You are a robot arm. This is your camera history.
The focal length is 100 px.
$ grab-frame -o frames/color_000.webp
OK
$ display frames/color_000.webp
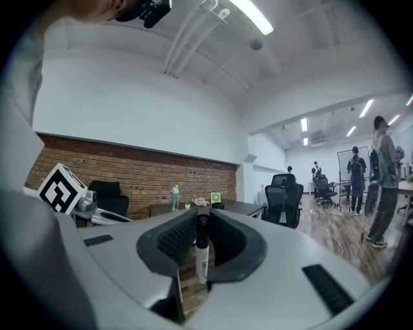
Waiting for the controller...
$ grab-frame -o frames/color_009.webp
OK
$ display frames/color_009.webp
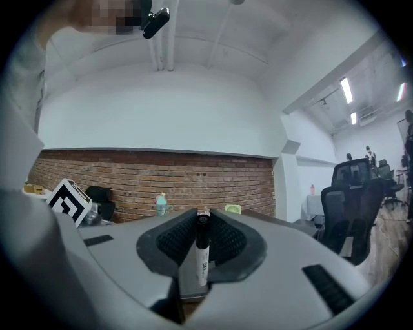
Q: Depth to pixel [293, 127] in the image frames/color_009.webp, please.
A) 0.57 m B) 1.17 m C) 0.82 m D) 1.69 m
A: B)
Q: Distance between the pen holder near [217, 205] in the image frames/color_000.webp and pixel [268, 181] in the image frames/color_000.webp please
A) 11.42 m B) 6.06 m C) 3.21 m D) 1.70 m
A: C)
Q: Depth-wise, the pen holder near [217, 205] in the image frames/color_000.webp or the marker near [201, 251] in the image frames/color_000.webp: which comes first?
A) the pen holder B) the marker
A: B)
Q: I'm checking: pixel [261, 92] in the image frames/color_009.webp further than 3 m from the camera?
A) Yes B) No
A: B)
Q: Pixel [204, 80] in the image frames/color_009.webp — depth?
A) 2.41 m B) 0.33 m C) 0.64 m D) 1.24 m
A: D)
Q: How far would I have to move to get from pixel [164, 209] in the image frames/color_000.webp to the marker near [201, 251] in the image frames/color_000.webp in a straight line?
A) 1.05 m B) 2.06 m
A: A)
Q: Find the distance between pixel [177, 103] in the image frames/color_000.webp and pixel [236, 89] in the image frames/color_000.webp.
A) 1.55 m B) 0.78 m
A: A)
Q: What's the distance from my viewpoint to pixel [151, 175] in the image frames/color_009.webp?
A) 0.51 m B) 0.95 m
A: B)
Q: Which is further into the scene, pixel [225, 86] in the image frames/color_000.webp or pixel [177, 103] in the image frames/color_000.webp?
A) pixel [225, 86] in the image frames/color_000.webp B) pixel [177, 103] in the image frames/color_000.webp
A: A)
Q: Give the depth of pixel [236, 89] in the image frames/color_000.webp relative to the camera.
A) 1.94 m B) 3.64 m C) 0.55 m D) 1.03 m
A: A)
